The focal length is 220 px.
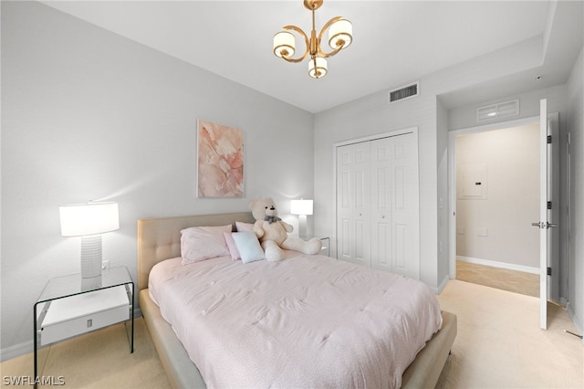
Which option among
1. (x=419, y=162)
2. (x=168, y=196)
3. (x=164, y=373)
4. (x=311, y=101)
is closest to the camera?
(x=164, y=373)

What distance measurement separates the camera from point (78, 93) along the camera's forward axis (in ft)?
6.48

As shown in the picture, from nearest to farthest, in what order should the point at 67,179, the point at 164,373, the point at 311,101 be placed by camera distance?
the point at 164,373, the point at 67,179, the point at 311,101

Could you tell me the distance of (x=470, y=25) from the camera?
80.8 inches

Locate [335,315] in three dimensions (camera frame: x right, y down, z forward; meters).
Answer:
(0.24, 0.67, 1.24)

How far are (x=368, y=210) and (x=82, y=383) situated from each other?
343 cm

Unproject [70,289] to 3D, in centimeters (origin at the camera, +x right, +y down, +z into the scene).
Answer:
(-163, 69, 165)

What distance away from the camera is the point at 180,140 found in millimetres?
2549

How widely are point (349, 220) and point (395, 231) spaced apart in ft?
2.46

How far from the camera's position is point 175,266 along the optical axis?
2.10 meters

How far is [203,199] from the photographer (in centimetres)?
275

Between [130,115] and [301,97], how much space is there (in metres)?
2.32

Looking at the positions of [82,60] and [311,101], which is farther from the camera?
[311,101]

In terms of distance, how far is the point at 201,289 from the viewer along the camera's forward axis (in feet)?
5.23

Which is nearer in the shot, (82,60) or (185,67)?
(82,60)

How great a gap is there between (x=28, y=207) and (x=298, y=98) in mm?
3275

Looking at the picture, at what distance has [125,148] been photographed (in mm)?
2195

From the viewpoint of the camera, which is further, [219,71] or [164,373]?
[219,71]

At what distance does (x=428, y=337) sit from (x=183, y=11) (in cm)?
305

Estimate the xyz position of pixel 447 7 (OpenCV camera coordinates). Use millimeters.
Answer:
(1300, -1559, 1873)

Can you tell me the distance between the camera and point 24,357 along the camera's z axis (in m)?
1.70

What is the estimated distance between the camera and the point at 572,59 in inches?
83.7

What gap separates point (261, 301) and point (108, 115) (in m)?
2.20
